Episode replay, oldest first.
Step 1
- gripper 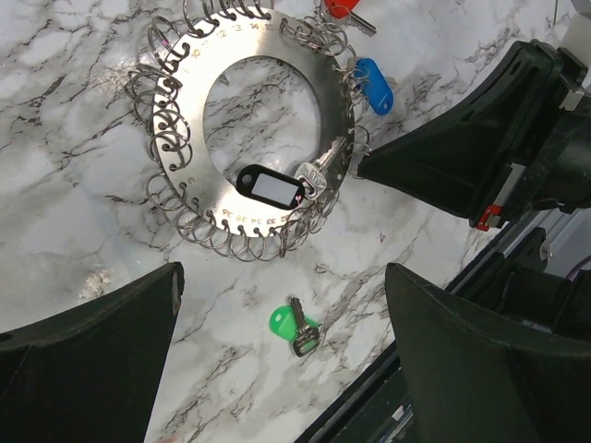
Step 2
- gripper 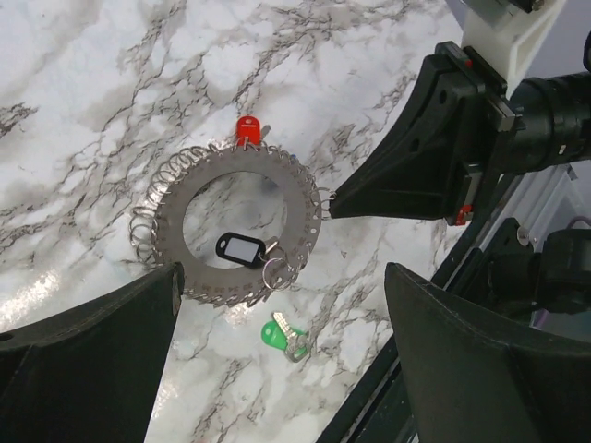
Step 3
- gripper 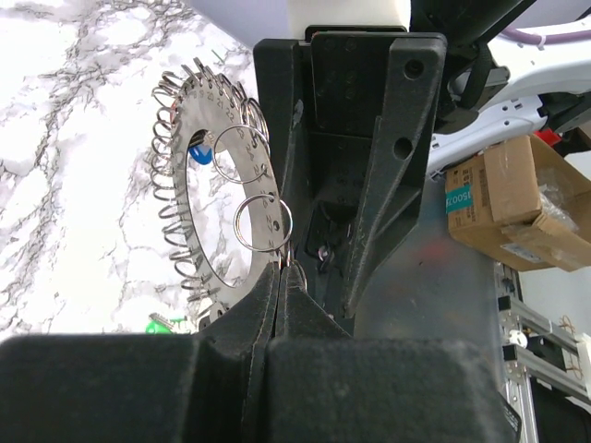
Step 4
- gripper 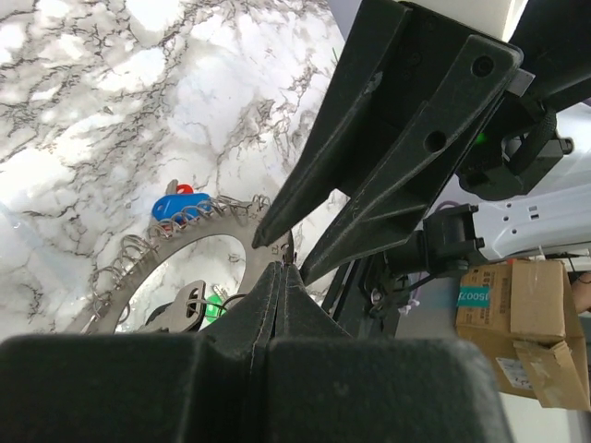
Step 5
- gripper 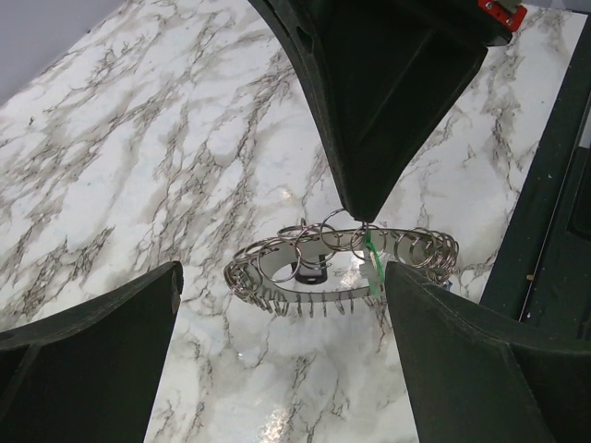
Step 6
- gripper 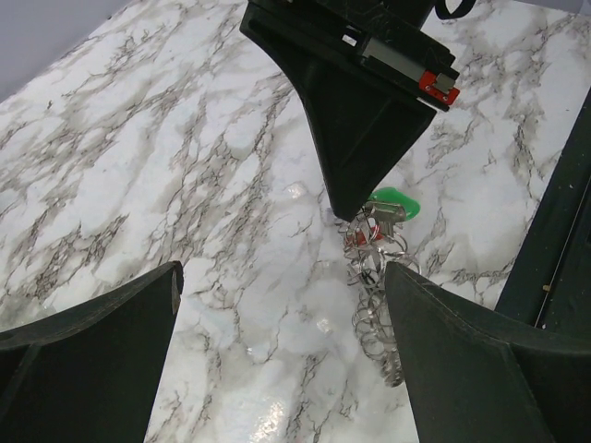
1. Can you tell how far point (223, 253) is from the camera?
Approximately 37.5 centimetres.
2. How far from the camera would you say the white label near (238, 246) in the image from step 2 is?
Close to 26.9 centimetres.
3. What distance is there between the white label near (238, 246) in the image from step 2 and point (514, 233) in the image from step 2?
The distance is about 45.0 centimetres.
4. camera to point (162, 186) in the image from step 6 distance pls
I'd say 42.6 centimetres.
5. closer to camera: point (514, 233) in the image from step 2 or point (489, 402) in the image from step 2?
Looks like point (489, 402) in the image from step 2.
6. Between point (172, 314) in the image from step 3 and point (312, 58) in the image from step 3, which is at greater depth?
That would be point (172, 314) in the image from step 3.
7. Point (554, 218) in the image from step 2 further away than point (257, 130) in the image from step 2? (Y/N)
Y
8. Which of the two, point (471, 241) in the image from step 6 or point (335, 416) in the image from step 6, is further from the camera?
I'd go with point (471, 241) in the image from step 6.
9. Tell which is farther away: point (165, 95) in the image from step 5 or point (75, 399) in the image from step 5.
My answer is point (165, 95) in the image from step 5.
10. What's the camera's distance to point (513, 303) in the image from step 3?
Close to 77.9 centimetres.
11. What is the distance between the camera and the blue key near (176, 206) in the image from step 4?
Estimated at 25.8 centimetres.
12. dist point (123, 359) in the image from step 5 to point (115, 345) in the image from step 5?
The distance is about 0.7 centimetres.
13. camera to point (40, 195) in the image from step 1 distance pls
Its depth is about 17.2 centimetres.
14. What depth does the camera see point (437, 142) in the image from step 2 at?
Looks like 21.5 centimetres.
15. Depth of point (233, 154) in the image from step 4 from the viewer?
Roughly 34.9 centimetres.
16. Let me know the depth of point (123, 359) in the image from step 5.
Close to 10.0 centimetres.
